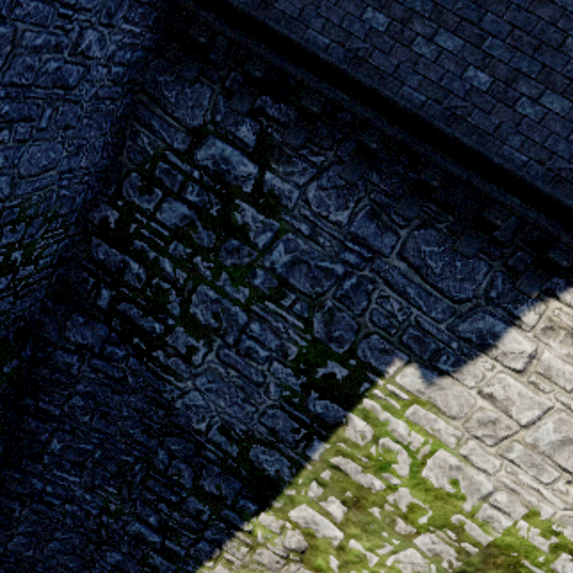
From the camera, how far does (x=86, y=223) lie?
10.5 metres

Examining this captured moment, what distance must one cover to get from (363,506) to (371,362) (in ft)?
9.69

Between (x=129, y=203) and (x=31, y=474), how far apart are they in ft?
20.9

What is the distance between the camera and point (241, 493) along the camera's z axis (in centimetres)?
1130

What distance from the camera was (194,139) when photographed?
9506 millimetres

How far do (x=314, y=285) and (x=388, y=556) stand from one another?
5.46m

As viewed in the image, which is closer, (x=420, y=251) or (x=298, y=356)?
(x=420, y=251)

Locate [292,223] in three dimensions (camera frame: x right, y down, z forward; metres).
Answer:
(0.04, -0.99, 9.51)

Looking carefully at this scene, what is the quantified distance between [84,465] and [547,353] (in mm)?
9016

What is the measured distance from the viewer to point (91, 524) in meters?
11.8

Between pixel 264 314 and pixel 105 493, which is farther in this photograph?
pixel 105 493

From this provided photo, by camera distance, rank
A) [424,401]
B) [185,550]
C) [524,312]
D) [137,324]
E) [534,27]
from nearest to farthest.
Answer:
[534,27], [524,312], [424,401], [137,324], [185,550]

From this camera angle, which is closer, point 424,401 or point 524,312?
point 524,312

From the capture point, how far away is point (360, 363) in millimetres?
9916

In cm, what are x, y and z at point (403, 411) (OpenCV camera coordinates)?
(191, 217, 997)

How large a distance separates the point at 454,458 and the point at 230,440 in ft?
13.3

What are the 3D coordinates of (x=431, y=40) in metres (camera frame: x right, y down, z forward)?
(1.76, -3.09, 7.88)

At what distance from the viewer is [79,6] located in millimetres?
6890

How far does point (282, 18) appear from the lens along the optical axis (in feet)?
26.9

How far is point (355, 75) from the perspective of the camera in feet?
26.7

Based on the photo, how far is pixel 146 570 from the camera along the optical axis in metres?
11.8

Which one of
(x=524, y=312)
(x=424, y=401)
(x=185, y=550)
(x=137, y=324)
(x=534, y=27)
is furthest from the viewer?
(x=185, y=550)

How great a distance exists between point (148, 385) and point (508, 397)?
643cm
